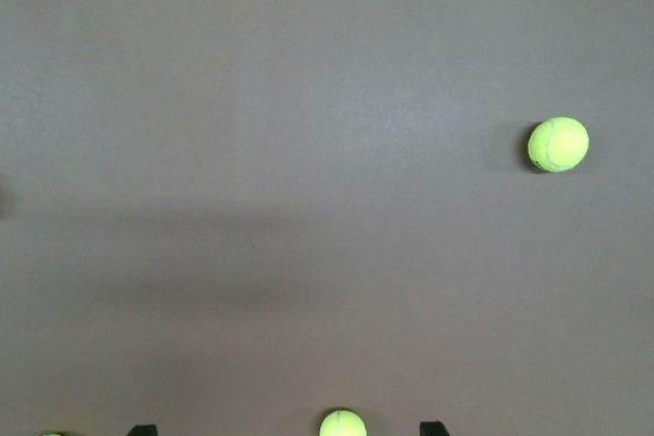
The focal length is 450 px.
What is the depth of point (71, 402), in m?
0.668
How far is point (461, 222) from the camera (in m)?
0.601
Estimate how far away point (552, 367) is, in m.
0.654
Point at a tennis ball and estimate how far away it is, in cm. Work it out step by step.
Location: (560, 140)
Edge pixels: (558, 117), (558, 171)
Apparent size = 171 - 117 = 54 px
True size ~ 6.4 cm
Depth = focal length * true size / apparent size = 450 * 6.4 / 54 = 53.3 cm
